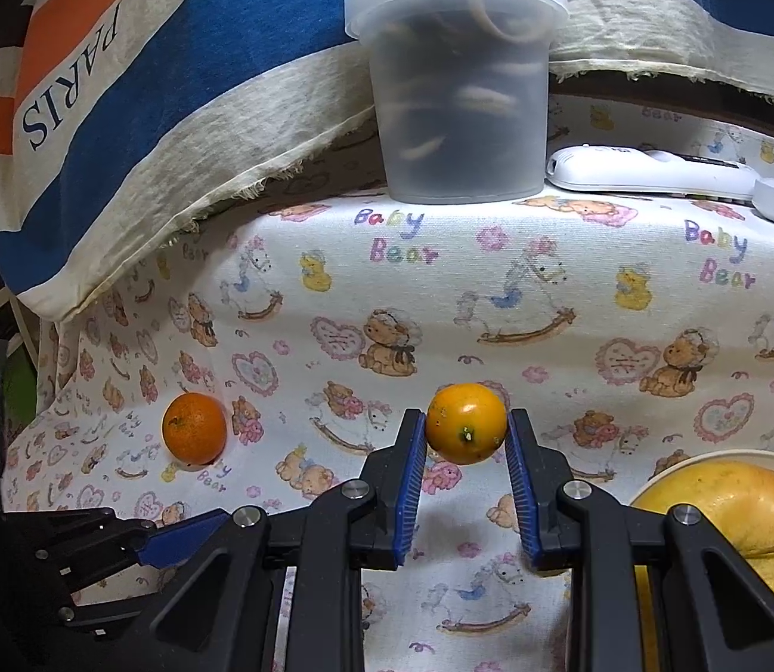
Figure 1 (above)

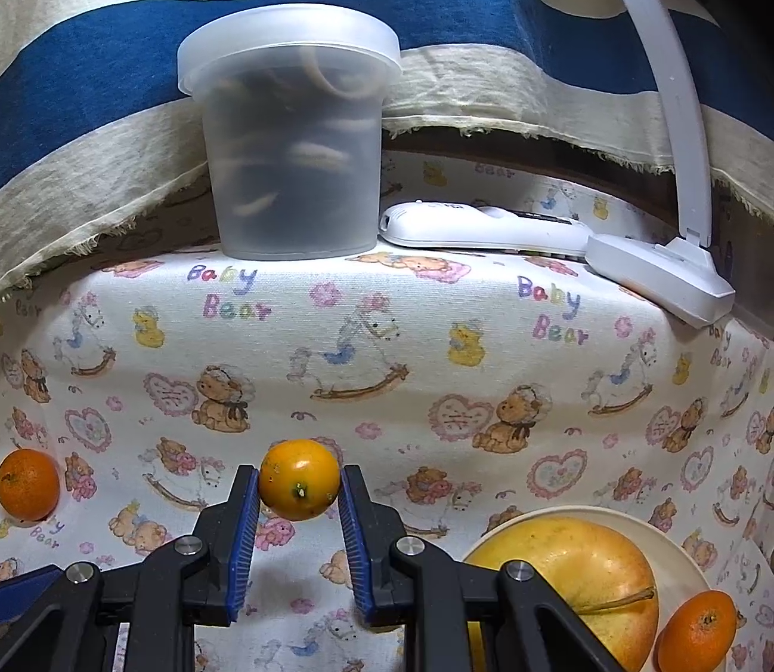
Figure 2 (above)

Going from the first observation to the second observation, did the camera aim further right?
yes
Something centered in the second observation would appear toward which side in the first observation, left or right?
right
